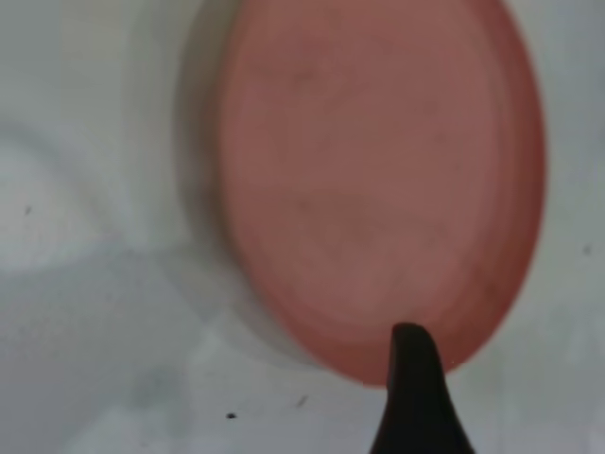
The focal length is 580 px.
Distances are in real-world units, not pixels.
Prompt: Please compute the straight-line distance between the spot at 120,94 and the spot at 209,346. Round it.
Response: roughly 10 cm

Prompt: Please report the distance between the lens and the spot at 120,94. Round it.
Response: 19 cm.

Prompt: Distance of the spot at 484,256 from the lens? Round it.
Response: Depth: 31 cm.

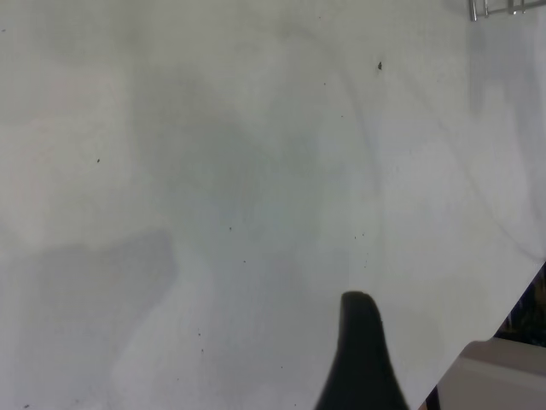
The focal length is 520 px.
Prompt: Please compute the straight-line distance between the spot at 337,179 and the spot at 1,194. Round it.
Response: roughly 17 cm

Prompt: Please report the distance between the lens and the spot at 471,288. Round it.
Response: 43 cm.

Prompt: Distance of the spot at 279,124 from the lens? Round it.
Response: Depth: 25 cm.

